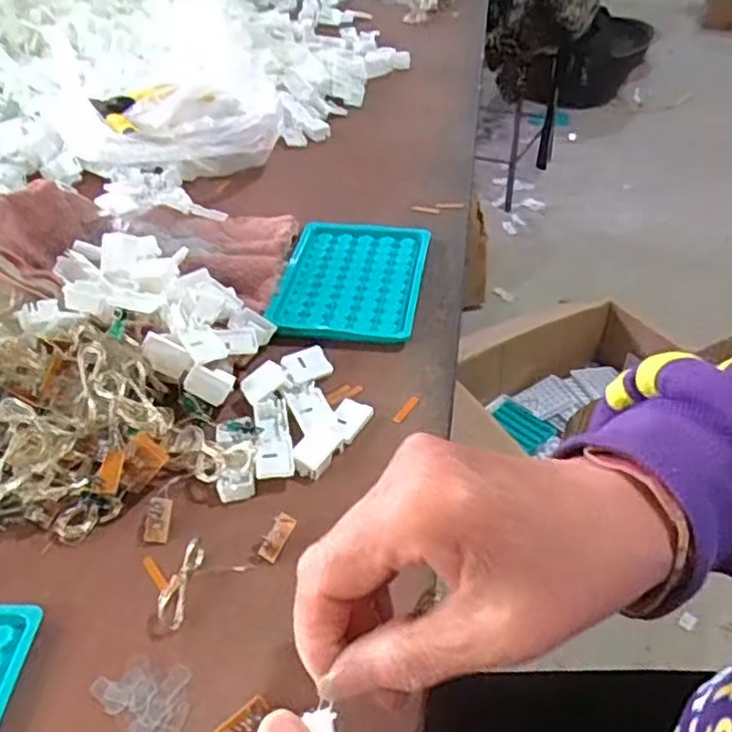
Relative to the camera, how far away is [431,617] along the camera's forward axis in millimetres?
205

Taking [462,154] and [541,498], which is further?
[462,154]

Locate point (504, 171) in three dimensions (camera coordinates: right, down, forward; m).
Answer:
(0.386, -0.545, 1.979)

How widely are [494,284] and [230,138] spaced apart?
3.869ft

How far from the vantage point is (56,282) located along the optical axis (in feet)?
1.378

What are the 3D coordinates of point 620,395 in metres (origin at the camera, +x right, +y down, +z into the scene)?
(0.102, 0.012, 0.284)

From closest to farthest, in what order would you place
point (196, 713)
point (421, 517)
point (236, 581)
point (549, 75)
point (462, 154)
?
point (421, 517), point (196, 713), point (236, 581), point (462, 154), point (549, 75)

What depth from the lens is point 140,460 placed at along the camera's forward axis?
1.191 feet

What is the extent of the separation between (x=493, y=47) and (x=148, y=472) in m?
1.582

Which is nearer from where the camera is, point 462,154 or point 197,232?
point 197,232

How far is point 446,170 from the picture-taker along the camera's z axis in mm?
602

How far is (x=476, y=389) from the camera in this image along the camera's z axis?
1.355 metres

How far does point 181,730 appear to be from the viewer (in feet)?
0.911

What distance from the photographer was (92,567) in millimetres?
339

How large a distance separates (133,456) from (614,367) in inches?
48.33

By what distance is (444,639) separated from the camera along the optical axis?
0.660ft

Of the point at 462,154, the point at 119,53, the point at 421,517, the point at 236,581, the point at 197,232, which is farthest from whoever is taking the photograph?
the point at 119,53

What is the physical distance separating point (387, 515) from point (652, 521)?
0.084m

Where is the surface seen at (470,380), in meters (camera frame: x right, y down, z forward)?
(0.196, 0.027, 1.330)

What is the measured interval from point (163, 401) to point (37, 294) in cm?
9.7

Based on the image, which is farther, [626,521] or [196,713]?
[196,713]

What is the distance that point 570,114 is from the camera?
87.11 inches

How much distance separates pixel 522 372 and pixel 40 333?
1.101m
